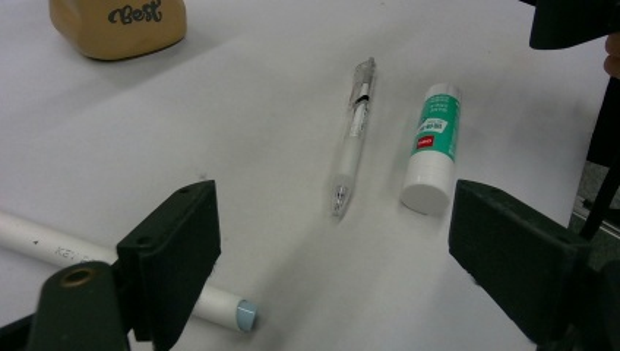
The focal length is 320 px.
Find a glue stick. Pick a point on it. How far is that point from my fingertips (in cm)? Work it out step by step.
Where the fingertips would meet: at (336, 196), depth ~ 11.4 cm
Glue stick: at (429, 179), depth ~ 16.5 cm
Forward = object depth - fingertip depth = 16.5 - 11.4 = 5.1 cm
Right of the fingertips ~ 5.3 cm
Down from the fingertips ~ -0.6 cm
Straight-line distance = sqrt(forward**2 + right**2 + down**2) = sqrt(5.1**2 + 5.3**2 + (-0.6)**2) = 7.4 cm
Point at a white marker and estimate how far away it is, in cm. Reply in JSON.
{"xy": [27, 237], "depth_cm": 13.3}
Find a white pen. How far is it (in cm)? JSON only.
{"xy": [364, 69], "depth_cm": 24.2}
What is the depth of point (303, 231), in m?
0.164
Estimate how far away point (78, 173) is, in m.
0.165
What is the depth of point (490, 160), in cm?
21.6
